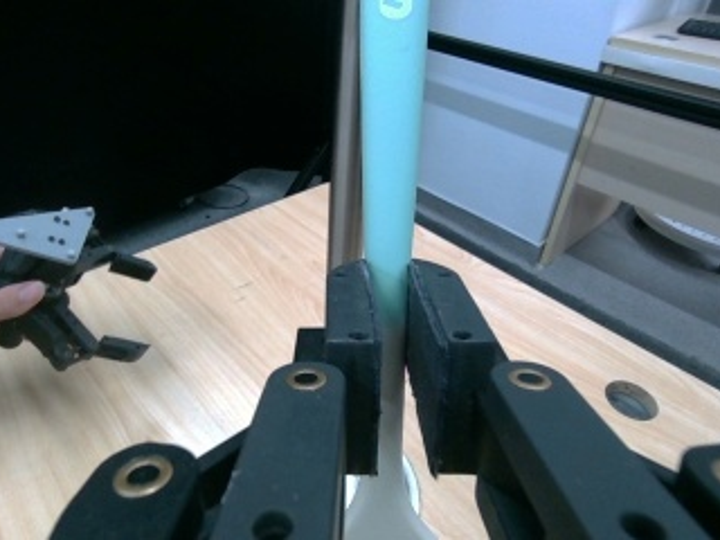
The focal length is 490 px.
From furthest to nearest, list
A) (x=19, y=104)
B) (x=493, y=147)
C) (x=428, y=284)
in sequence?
(x=493, y=147) → (x=19, y=104) → (x=428, y=284)

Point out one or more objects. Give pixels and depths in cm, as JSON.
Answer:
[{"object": "pole", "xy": [347, 136], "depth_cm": 21.4}, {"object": "handle", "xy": [392, 145], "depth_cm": 8.8}]

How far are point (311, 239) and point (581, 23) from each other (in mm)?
1075

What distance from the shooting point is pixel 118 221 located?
5.394 feet

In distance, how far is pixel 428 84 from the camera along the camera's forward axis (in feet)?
5.77

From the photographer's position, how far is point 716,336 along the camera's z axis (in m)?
1.45

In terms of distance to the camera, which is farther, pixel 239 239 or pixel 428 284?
pixel 239 239

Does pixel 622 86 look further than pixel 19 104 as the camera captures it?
No

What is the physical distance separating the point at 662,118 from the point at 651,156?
4.16 inches

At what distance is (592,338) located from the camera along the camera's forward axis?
0.57m

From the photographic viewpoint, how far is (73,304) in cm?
56.3

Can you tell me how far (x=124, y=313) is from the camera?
0.56 metres

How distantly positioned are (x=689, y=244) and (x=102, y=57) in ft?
6.45

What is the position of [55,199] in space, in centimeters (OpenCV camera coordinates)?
(-93.3, -21.7, 146.1)

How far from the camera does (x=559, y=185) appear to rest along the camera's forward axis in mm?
1551

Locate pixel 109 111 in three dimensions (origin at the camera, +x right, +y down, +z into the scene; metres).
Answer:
(-0.761, -0.482, 1.454)

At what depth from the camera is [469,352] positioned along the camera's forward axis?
0.08 m

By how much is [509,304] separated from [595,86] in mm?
736
